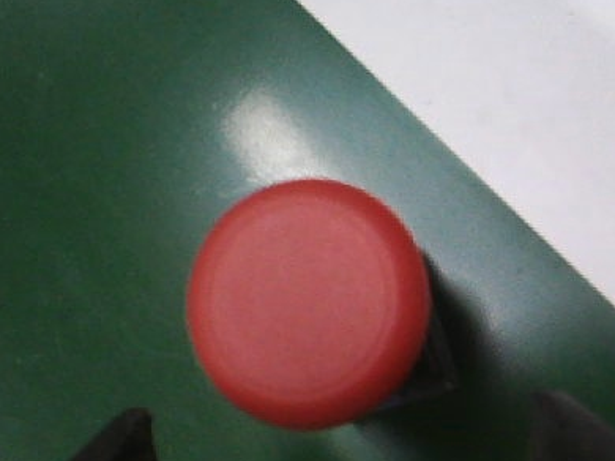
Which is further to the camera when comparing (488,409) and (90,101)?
(90,101)

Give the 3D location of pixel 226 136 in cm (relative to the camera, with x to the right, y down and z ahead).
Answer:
(-2.1, -2.4, 20.4)

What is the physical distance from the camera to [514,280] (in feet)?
0.585

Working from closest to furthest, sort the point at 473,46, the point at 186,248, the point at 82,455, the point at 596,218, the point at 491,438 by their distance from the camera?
the point at 82,455
the point at 491,438
the point at 186,248
the point at 596,218
the point at 473,46

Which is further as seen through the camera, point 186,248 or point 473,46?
point 473,46

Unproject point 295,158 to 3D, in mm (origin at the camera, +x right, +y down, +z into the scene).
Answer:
(-3, -18, 197)

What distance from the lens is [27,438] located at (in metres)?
0.202

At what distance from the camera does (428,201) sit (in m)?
0.187

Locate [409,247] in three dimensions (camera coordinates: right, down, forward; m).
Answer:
(0.016, 0.003, 0.120)

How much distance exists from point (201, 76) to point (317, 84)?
0.032m

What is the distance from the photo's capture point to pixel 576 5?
261 millimetres

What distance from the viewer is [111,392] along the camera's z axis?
0.651 feet

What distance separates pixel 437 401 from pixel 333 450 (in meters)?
0.027

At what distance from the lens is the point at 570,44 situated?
259 millimetres

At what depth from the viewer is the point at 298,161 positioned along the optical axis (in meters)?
0.197

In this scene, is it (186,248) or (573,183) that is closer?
(186,248)

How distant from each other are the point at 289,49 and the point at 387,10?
0.085 m

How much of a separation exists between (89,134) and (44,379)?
0.066 meters

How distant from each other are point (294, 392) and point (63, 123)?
0.131m

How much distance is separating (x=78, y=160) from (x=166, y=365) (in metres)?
0.062

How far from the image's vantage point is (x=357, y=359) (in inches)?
4.51

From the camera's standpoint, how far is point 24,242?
21.3 cm

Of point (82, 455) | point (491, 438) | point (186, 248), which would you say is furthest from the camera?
point (186, 248)
